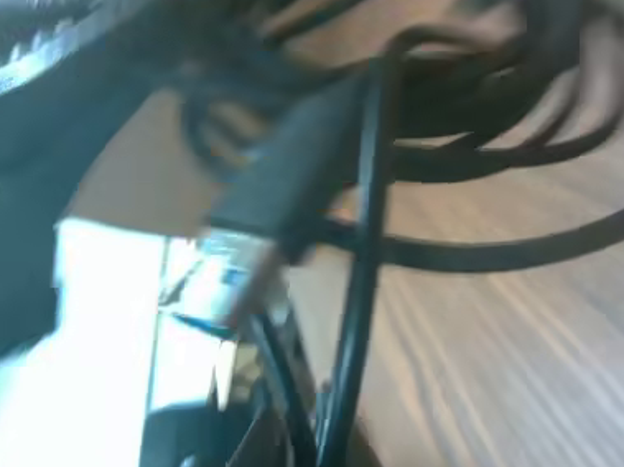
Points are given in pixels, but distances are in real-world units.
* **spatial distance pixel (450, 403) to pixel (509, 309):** 8 centimeters
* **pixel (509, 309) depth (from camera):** 27 centimeters
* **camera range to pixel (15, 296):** 13 centimeters
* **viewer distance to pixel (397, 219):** 43 centimeters
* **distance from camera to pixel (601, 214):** 22 centimeters
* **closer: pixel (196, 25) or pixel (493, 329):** Pixel (196, 25)
